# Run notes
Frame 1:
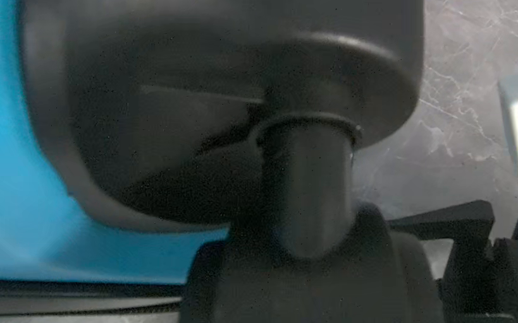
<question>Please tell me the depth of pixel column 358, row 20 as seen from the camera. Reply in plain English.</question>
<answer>Its depth is about 5.9 centimetres.</answer>
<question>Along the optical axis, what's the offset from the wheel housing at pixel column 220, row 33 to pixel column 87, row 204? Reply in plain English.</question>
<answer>Looks like 2.5 centimetres.</answer>
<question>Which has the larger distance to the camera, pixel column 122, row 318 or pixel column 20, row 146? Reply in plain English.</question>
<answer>It's pixel column 122, row 318.</answer>
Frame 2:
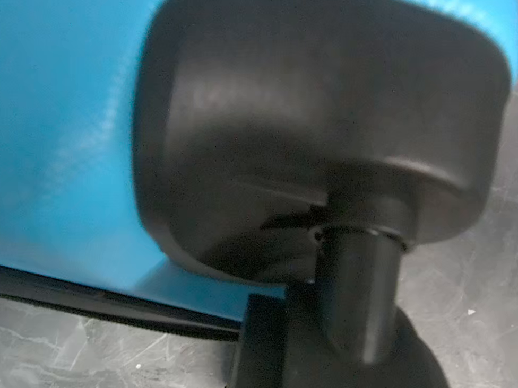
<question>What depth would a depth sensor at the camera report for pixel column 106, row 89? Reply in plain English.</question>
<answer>That's 6.8 centimetres.</answer>
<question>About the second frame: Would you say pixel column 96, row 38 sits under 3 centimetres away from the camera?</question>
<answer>no</answer>
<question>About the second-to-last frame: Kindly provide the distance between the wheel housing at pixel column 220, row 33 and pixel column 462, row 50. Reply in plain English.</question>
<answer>I get 35.3 centimetres.</answer>
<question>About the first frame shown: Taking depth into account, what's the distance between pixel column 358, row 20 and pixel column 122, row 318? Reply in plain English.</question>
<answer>Somewhere around 24.4 centimetres.</answer>
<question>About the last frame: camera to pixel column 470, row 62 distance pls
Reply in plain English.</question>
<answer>Its depth is about 6.1 centimetres.</answer>
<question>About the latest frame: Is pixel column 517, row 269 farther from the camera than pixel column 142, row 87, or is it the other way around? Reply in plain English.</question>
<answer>Pixel column 517, row 269 is the farther one.</answer>
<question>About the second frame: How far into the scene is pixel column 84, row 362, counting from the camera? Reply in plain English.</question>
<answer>Maybe 24.9 centimetres.</answer>
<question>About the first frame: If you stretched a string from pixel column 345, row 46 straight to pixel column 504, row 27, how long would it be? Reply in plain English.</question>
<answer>Estimated: 39.3 centimetres.</answer>
